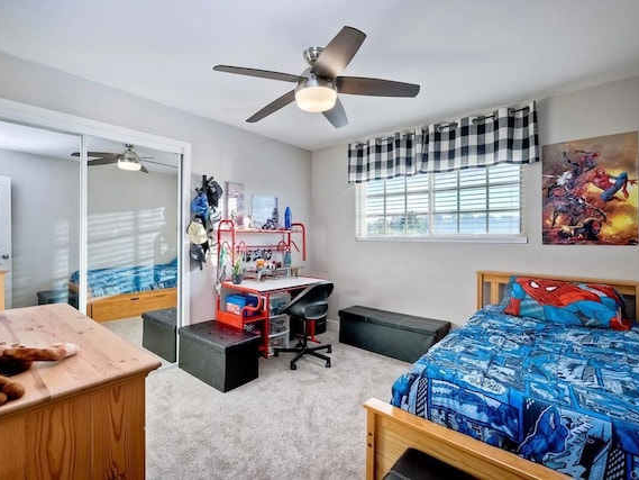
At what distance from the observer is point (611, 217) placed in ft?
8.77

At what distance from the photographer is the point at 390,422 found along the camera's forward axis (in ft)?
5.06

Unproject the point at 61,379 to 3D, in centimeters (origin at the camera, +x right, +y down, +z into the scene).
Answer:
(-75, 41, 92)

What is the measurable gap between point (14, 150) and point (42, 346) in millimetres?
2016

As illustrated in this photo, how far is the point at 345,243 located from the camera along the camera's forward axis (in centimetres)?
430

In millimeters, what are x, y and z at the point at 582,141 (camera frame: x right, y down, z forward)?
(2205, -833, 2777)

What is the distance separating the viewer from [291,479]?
1702 millimetres

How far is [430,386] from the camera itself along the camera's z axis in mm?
1536

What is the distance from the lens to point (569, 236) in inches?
111

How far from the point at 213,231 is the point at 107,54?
1754 mm

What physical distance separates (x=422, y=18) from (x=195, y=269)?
281cm

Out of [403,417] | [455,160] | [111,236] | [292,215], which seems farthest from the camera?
[292,215]

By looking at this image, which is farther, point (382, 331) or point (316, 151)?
point (316, 151)

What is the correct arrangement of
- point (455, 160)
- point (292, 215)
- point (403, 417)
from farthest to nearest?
point (292, 215), point (455, 160), point (403, 417)

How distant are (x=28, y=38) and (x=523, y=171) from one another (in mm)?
3958

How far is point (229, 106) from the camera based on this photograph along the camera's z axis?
9.94 feet

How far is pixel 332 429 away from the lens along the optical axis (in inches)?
83.9

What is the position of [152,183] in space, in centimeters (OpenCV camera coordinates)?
(-164, -55, 309)

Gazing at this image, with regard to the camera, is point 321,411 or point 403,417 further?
point 321,411

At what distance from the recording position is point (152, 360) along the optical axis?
106 cm

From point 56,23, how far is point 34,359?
6.50 feet

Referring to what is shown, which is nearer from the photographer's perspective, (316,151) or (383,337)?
(383,337)

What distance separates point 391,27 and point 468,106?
1.54 meters
